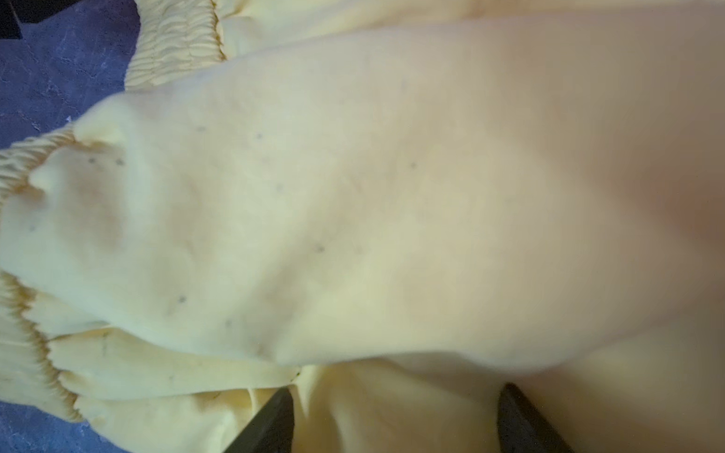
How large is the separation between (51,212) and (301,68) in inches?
2.69

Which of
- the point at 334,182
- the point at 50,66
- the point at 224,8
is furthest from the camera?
the point at 50,66

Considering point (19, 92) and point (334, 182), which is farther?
point (19, 92)

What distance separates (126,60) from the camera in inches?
8.38

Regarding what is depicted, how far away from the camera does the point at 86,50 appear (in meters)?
0.23

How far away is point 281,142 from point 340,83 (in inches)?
0.80

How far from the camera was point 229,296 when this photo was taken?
79 mm

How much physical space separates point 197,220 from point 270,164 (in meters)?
0.02

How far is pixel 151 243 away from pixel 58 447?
169 mm

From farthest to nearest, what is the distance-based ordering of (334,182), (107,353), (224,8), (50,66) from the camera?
(50,66)
(224,8)
(107,353)
(334,182)

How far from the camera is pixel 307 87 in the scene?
8.1 centimetres

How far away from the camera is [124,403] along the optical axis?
0.378 ft

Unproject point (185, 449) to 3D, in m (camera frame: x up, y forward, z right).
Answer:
(-0.071, 0.112, -0.059)

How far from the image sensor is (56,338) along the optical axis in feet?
0.34

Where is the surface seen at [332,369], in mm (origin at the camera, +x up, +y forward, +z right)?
(-40, 94, -8)

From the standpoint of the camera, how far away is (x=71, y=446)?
0.17m

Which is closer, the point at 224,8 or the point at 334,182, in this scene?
the point at 334,182

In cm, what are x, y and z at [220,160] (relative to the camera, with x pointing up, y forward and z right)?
(1.5, 8.1, -3.4)

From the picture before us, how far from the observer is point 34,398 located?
11.6 centimetres

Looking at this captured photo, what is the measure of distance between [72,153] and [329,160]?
70 mm

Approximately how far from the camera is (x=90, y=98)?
8.70 inches

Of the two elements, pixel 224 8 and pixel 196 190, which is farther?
pixel 224 8
